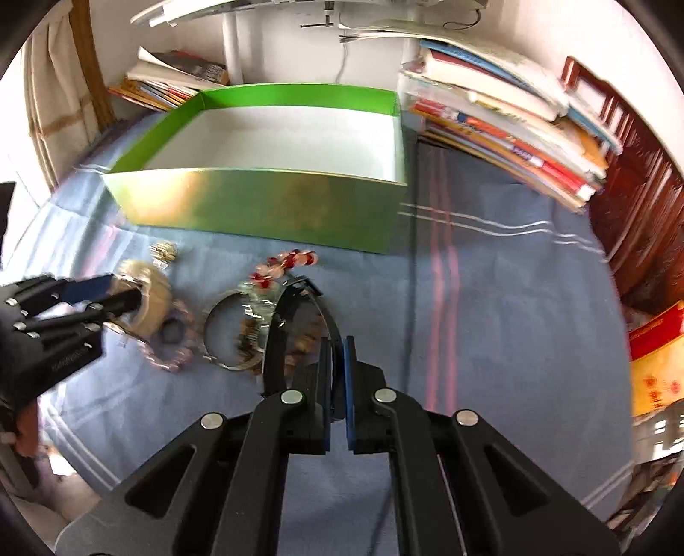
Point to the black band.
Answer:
(278,334)

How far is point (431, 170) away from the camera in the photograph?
28.6cm

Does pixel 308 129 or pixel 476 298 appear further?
pixel 308 129

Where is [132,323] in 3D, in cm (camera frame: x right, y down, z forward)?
(-14.4, 3.2, 14.0)

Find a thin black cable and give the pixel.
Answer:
(413, 265)

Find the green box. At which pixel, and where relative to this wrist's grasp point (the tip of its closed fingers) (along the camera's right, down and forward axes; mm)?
(265, 205), offset (-55, -90, 56)

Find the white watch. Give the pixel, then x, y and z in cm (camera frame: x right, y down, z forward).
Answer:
(148, 295), at (-13.1, 1.2, 14.8)

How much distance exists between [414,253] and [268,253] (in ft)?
0.405

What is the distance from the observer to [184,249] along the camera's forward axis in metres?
0.213

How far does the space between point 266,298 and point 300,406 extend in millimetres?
95

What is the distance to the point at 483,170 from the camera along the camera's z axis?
0.285 m

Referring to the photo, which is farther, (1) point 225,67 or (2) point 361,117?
(1) point 225,67

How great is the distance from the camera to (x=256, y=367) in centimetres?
16.1

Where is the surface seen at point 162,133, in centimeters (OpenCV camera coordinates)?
(-21.3, -17.5, 23.1)

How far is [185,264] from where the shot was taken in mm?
205

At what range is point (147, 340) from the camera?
0.167 metres

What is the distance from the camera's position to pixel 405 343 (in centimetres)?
17.8

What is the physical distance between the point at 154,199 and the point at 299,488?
253 millimetres

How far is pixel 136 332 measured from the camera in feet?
0.465

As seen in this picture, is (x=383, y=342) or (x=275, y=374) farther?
(x=383, y=342)

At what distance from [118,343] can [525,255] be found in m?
0.389
